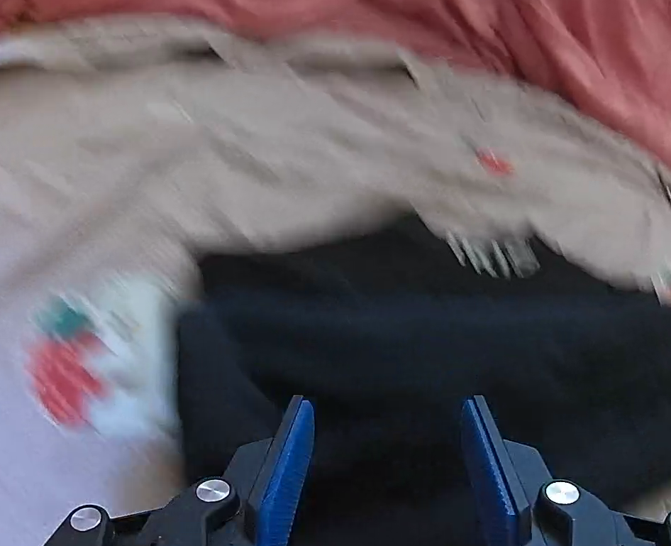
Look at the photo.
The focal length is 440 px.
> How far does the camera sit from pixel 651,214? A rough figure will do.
52 centimetres
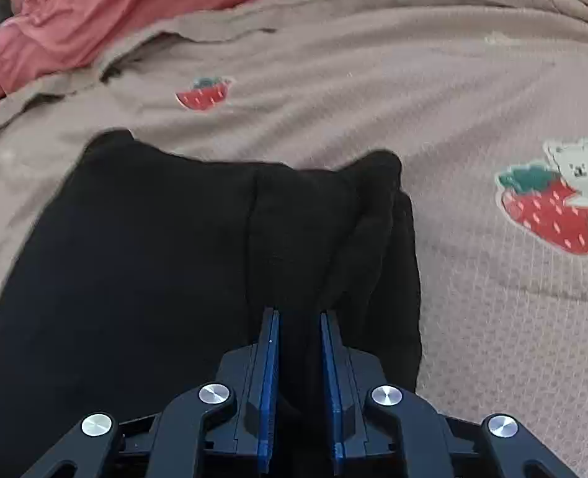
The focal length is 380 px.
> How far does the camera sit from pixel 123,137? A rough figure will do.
21 centimetres
